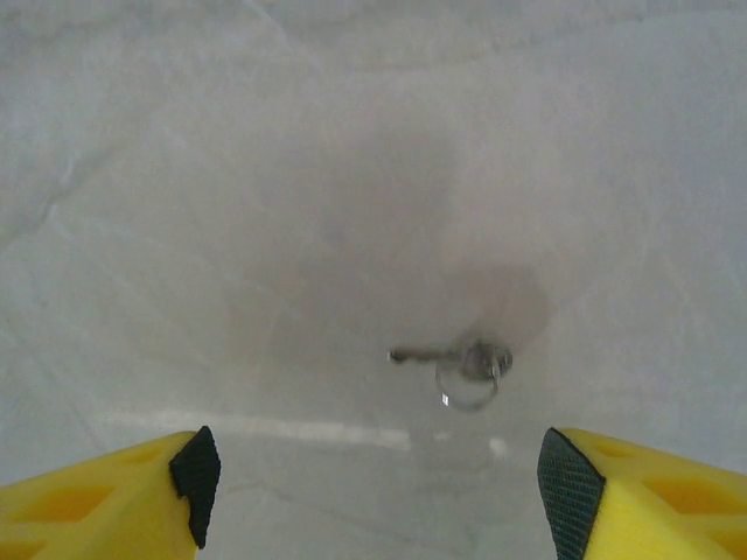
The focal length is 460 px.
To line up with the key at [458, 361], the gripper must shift right.
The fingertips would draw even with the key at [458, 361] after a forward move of 2.9 cm.
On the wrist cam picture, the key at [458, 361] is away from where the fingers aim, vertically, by 0.2 cm up.
